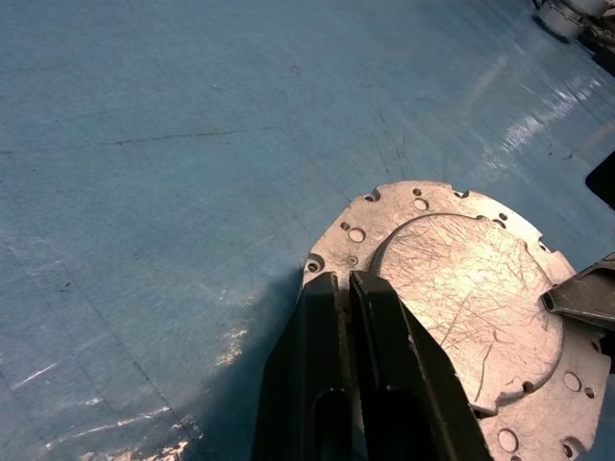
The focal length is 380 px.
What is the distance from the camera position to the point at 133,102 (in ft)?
0.530

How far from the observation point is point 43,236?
0.387ft

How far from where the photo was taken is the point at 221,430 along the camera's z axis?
0.111m

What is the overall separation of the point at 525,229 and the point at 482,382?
0.065 m

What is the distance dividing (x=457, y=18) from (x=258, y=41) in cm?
31.6

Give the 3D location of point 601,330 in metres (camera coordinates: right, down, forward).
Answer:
(0.094, 0.032, 0.121)

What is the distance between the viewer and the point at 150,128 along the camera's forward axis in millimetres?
158

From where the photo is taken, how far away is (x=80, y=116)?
0.485 ft

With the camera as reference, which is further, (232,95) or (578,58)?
(578,58)

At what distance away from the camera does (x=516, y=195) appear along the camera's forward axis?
262 mm

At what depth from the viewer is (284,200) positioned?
0.167 m

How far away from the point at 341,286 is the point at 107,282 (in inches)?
2.89

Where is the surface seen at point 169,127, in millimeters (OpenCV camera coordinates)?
(-60, -45, 163)

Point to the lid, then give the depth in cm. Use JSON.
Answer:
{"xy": [460, 306], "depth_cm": 11.0}

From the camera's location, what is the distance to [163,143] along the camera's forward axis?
0.157 metres

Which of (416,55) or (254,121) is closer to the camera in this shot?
(254,121)

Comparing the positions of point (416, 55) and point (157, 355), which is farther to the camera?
point (416, 55)

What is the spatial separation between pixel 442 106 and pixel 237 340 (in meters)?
0.244
